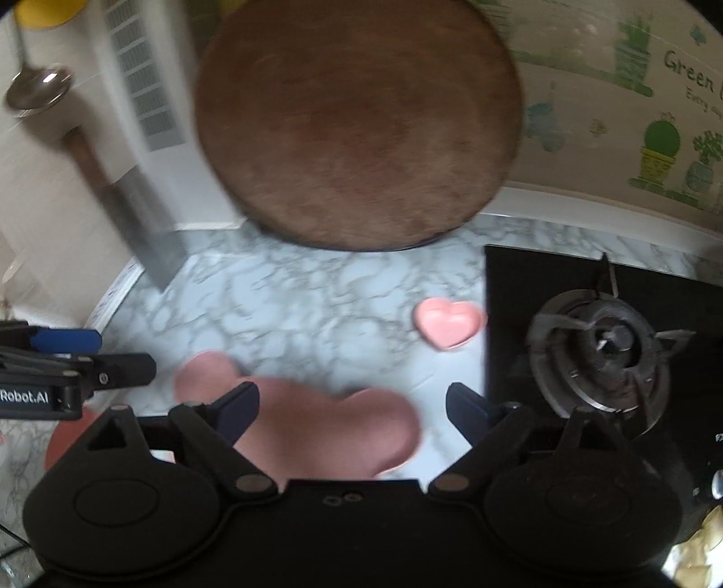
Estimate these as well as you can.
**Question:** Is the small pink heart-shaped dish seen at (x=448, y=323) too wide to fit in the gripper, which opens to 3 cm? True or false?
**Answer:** True.

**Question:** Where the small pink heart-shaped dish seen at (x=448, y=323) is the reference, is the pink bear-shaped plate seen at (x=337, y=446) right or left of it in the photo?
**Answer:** left

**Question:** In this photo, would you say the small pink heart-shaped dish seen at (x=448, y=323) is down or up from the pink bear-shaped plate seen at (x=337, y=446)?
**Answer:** up

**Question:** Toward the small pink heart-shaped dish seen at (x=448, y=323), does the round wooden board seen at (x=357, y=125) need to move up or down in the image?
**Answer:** down

